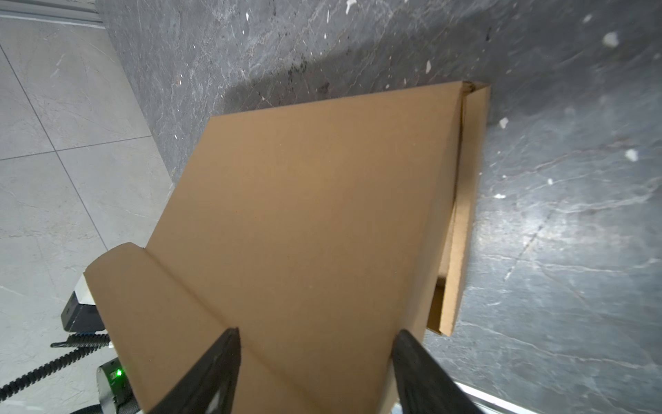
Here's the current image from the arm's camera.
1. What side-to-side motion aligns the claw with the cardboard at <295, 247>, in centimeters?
Left by 1.5 centimeters
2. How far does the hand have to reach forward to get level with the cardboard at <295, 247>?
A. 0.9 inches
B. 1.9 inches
B. 1.9 inches
